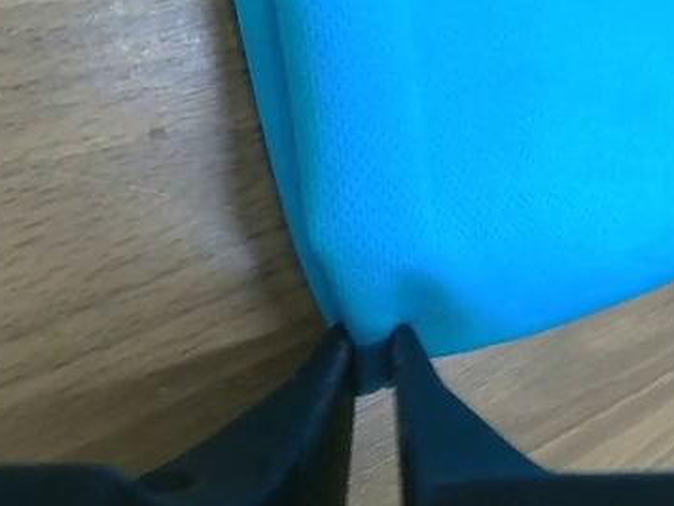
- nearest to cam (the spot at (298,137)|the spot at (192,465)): The spot at (192,465).
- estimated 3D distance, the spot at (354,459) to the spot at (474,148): 2.8 inches.
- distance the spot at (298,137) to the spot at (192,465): 2.6 inches.
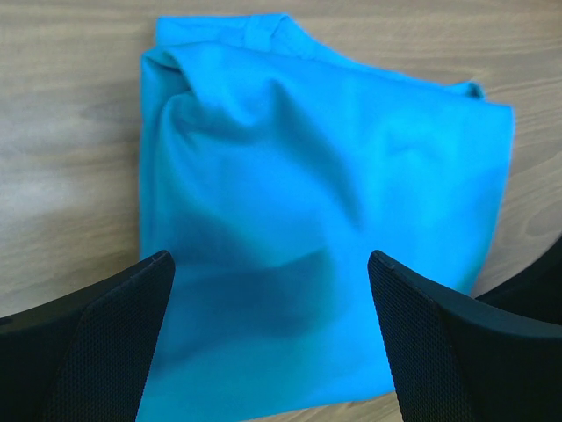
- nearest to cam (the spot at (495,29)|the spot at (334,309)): The spot at (334,309).
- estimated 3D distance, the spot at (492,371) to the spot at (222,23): 6.9 inches.
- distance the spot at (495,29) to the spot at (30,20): 11.8 inches.
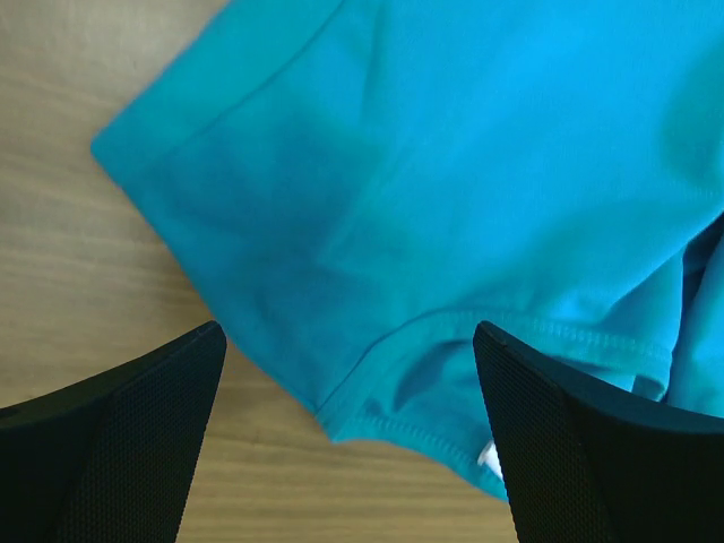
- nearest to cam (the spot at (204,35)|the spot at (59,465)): The spot at (59,465).
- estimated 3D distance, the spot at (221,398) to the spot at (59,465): 4.7 inches.
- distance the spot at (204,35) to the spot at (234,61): 0.5 inches.
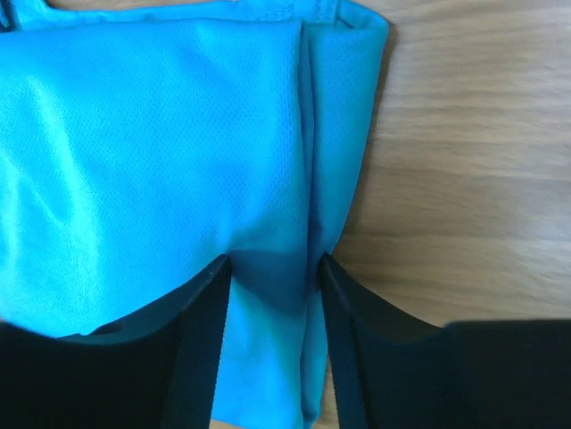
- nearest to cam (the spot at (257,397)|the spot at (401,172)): The spot at (401,172).
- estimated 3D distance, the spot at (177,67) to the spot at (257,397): 5.8 inches.
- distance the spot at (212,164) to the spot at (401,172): 2.7 inches.
